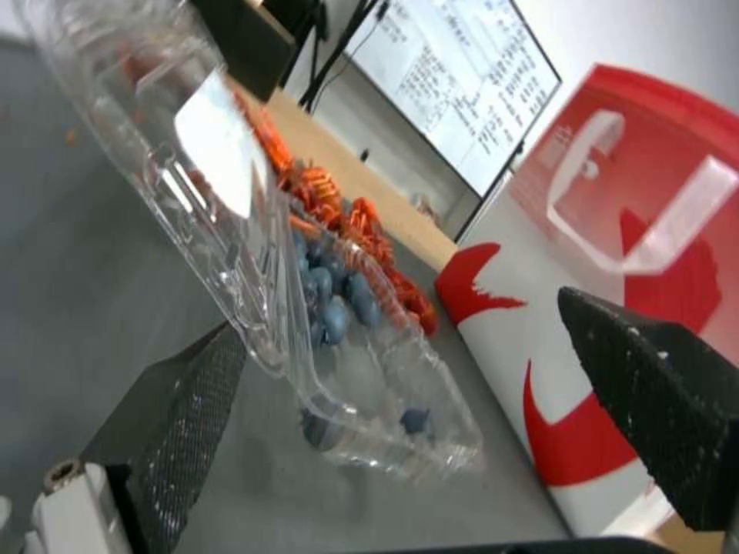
Operator: Out of the surface at (38, 261) and the surface at (141, 394), which is closer in? Reply in plain English.
Robot: That's the surface at (141, 394).
Operator: Of the surface at (229, 342) and the surface at (58, 308), which is a longer way from the camera? Reply in plain English.
Robot: The surface at (58, 308) is further away.
Operator: Any idea how far the surface at (229, 342) is from the surface at (58, 308) in cm? A rough figure will do. Reply in plain English.
Robot: 9 centimeters
Operator: Please report the distance between the lens and the surface at (316, 507). Report lengths in cm. A rough figure will do. Reply in plain English.
Robot: The surface at (316, 507) sits about 18 centimeters away.
Operator: How far is the surface at (141, 394) located from the surface at (38, 261) in cm? A rough figure will do. Reply in plain English.
Robot: 12 centimeters
Operator: Could you estimate how far the surface at (135, 405) is from the camera in cm? A rough figure will do. Reply in plain English.
Robot: Close to 8 centimeters.
Operator: Work out how far the surface at (98, 227) is from the camera's viewpoint. Report lengths in cm. A rough figure will do. Reply in plain English.
Robot: The camera is 19 centimeters from the surface at (98, 227).
